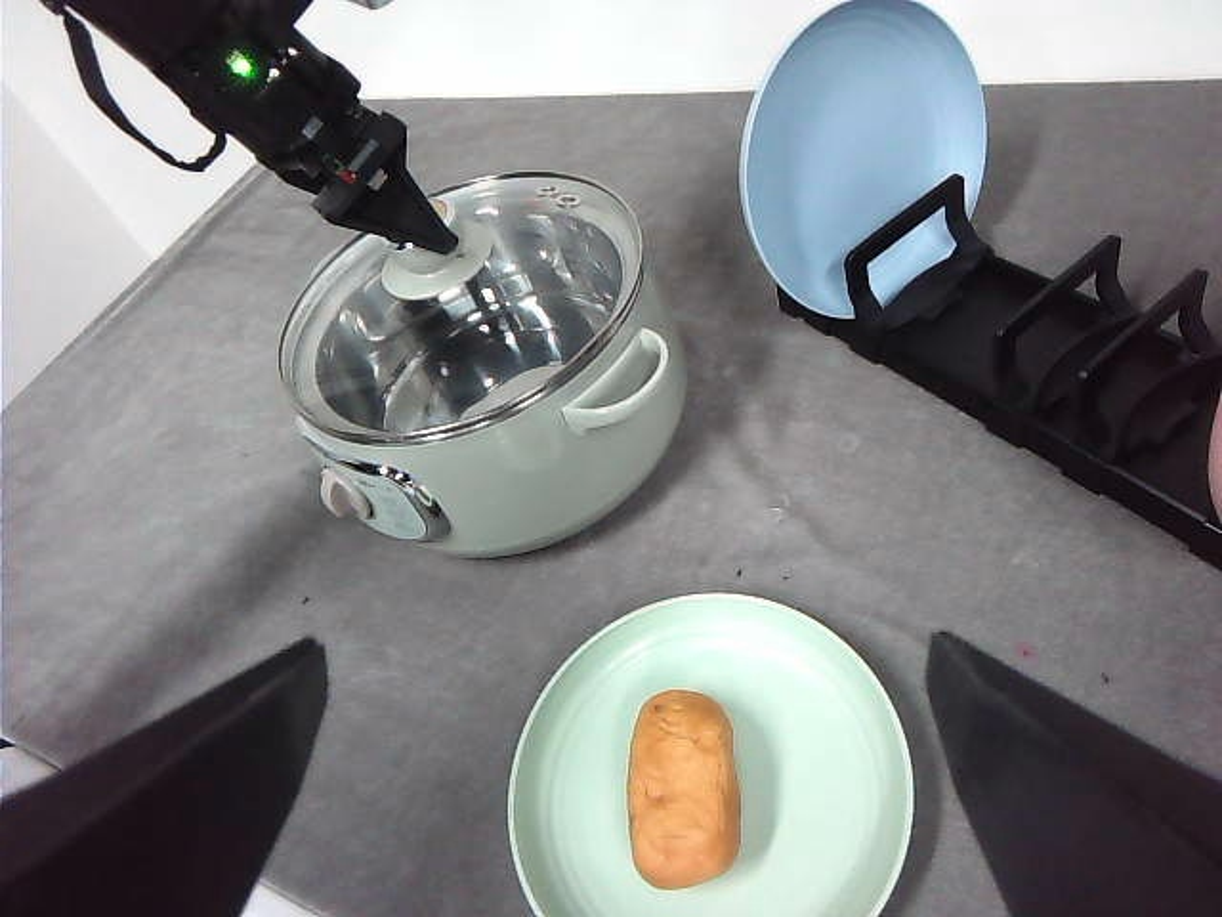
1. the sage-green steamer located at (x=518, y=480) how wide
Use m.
Approximately 0.226 meters.
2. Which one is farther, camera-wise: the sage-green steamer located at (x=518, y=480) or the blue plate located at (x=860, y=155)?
The blue plate.
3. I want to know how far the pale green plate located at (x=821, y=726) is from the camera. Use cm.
Approximately 43.9 centimeters.
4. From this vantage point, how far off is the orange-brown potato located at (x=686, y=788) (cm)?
Approximately 39.5 centimeters.
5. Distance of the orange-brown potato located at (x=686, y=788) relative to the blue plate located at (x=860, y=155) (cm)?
Approximately 42.1 centimeters.
